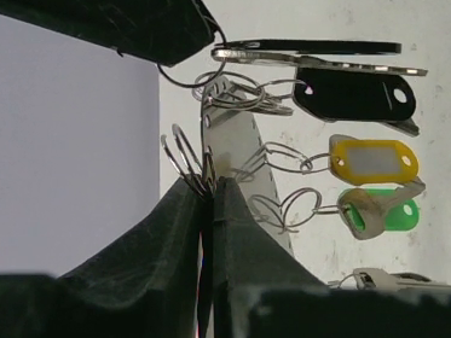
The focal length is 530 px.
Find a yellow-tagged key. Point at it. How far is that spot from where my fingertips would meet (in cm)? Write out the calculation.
Where the fingertips would meet: pixel (210, 186), depth ≈ 14.9 cm
Yellow-tagged key: pixel (368, 162), depth ≈ 21.3 cm
Forward = object depth − fingertip depth = 21.3 − 14.9 = 6.4 cm
Right of the fingertips ≈ 6.2 cm
Down from the fingertips ≈ -0.3 cm
Distance = √(forward² + right² + down²) = √(6.4² + 6.2² + (-0.3)²) = 8.9 cm
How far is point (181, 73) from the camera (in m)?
0.719
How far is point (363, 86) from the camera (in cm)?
17.9
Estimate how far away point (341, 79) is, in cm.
17.9
